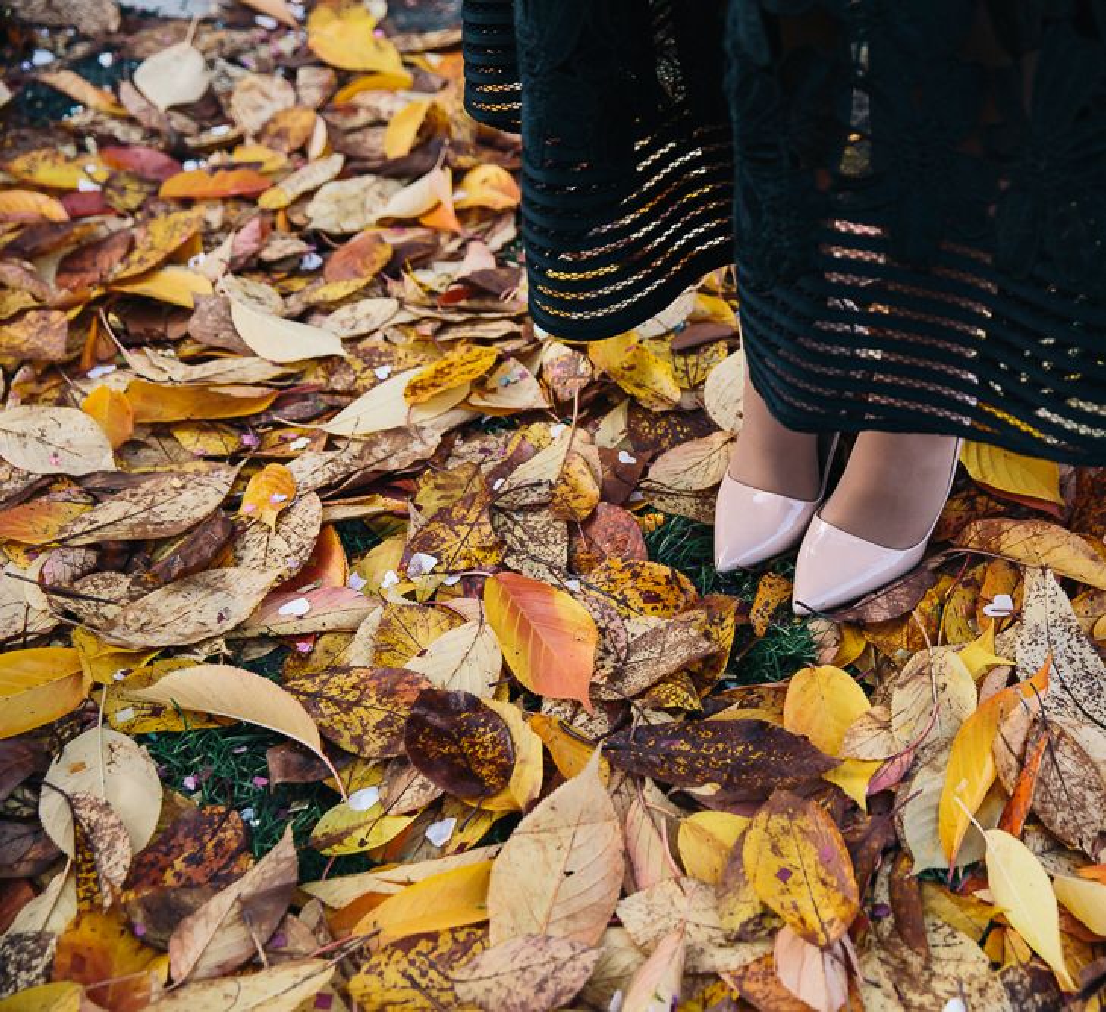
**Question:** Let me know whether the fallen leaf at (560, 867) exceeds 20 centimetres in width. Write 1 for yes and 0 for no.
**Answer:** 0

**Question:** What size is the orange leaf at (979, 759) along its longest edge in cm? Tell me briefly.
**Answer:** Somewhere around 12.1 centimetres.

**Question:** How far do you reckon the yellow leaf at (238, 701) is from the brown leaf at (719, 754) in cm? Tell me briefly.
**Answer:** Straight line: 28.5 centimetres.

**Question:** If you measured the brown leaf at (719, 754) with a tape, what would you get along its longest side in cm? Tell me briefly.
**Answer:** 13.3 centimetres end to end.

**Question:** Measure longest side of the fallen leaf at (560, 867). (in cm) Tell me briefly.
**Answer:** 11.5 centimetres end to end.

**Question:** Distance between the beige shoe at (851, 562) and the orange leaf at (979, 759) please
(in cm) Tell me briefly.
**Answer:** approx 15.4 centimetres

